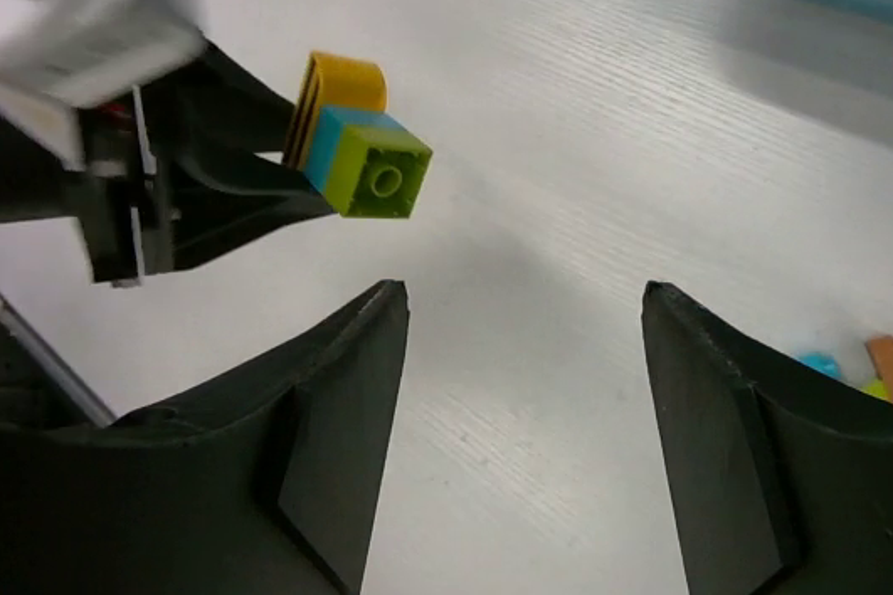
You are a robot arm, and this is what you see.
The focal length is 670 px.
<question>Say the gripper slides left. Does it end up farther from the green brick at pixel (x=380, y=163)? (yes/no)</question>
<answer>no</answer>
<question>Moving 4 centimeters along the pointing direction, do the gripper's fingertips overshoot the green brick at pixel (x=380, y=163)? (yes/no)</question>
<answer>no</answer>
